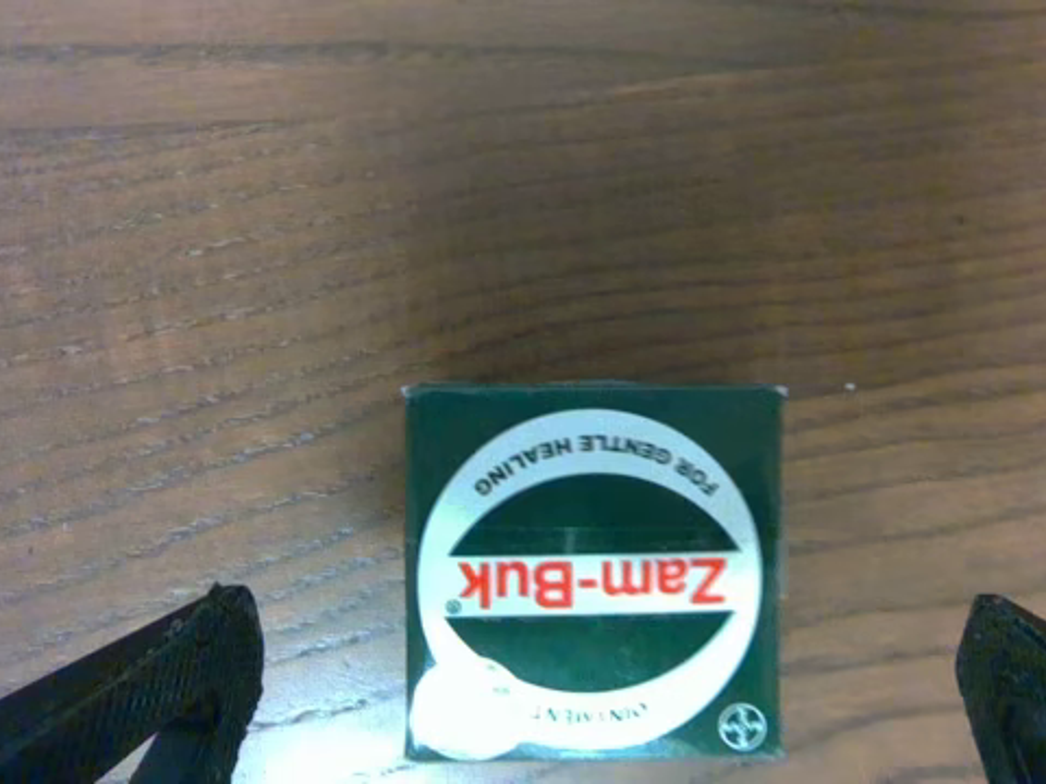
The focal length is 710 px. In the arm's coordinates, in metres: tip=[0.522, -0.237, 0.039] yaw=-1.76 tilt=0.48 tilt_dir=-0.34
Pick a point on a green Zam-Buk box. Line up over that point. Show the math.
Green Zam-Buk box: pixel (593, 488)
Spot straight below the gripper: (598, 611)
Offset right in the picture ≈ -0.002 m
Offset up in the picture ≈ 0.019 m
Picture right, in the arm's axes = (cos(yaw), sin(yaw)) = (cos(-1.76), sin(-1.76)) = (-0.188, -0.982)
Picture up, in the arm's axes = (-sin(yaw), cos(yaw)) = (0.982, -0.188)
Move = offset right · picture right + offset up · picture up = -0.002 · (-0.188, -0.982) + 0.019 · (0.982, -0.188) = (0.019, -0.002) m
Target = tip + move = (0.522, -0.237) + (0.019, -0.002) = (0.541, -0.239) m
Length of the move = √(0.019² + (-0.002)²) = 0.019 m
Already lined up (within 0.02 m)? 0.019 < 0.02, so yes
